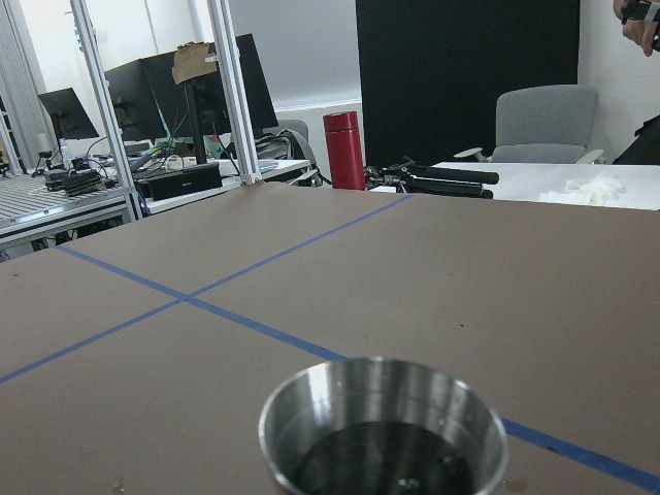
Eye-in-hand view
Can you tell how far point x=642, y=171 is from the camera?
A. 2.308 m
B. 0.223 m
C. 0.486 m
D. 1.059 m
D.
Is point x=239, y=342 less than 0.6 m away from where the picture was taken?
A. No
B. Yes
B.
Is point x=152, y=252 more than 1 m from where the picture was taken?
A. No
B. Yes
A.
What's the depth of point x=350, y=230 in this frame?
A. 0.168 m
B. 0.609 m
C. 0.320 m
B.
How far is it from point x=152, y=252 over to point x=239, y=342?
A. 0.227 m
B. 0.322 m
B.
farther from camera: point x=566, y=102 than point x=168, y=384?
A. No
B. Yes
B.
Please tell me the depth of point x=580, y=351 as seen from the camera.
A. 2.320 m
B. 1.180 m
C. 0.305 m
D. 0.600 m
C.
Report the point-to-point distance between point x=580, y=351 and point x=350, y=230.
A. 0.344 m
B. 0.632 m
A.
